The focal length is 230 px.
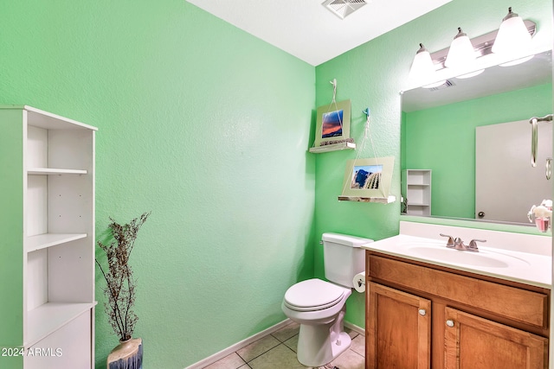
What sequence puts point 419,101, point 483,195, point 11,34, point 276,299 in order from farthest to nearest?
point 276,299 > point 419,101 > point 483,195 > point 11,34

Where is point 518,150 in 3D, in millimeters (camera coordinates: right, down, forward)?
(1334, -186, 1277)

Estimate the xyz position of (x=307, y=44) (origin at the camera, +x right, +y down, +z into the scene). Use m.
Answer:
(0.26, -1.17, 1.94)

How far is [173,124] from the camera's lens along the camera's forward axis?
1.45 m

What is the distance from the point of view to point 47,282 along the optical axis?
1.07m

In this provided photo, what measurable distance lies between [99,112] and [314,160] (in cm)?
171

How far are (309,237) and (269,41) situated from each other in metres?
1.77

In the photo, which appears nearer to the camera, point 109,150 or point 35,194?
point 35,194

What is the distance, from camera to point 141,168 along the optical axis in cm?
134

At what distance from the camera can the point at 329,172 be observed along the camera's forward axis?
7.16 ft

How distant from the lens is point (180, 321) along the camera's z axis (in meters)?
1.48

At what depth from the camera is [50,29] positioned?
43.0 inches

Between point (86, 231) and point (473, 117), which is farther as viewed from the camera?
point (473, 117)

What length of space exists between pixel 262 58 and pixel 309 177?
44.0 inches

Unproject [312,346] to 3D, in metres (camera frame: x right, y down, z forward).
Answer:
(0.24, 1.11, 1.58)

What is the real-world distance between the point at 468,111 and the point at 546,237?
2.61 feet

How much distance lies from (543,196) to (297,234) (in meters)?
1.58

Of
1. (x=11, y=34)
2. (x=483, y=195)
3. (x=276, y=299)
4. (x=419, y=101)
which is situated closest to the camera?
(x=11, y=34)

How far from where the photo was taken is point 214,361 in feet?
5.29

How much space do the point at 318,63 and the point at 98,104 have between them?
1.84 m

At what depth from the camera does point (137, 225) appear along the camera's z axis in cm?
132

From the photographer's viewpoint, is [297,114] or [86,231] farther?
[297,114]

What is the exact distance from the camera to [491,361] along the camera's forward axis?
973 mm
